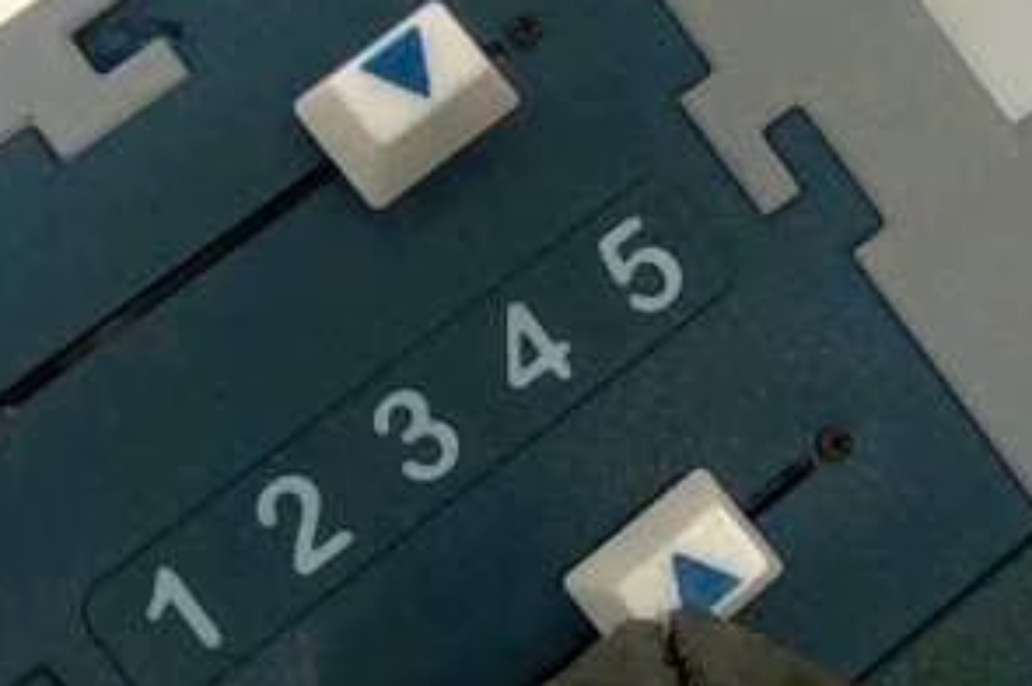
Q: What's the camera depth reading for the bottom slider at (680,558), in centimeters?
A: 15.6 centimetres
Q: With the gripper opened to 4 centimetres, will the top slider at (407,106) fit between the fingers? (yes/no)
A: yes
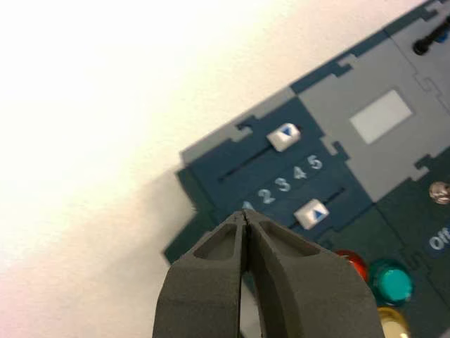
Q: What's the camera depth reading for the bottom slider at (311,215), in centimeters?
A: 20.5 centimetres
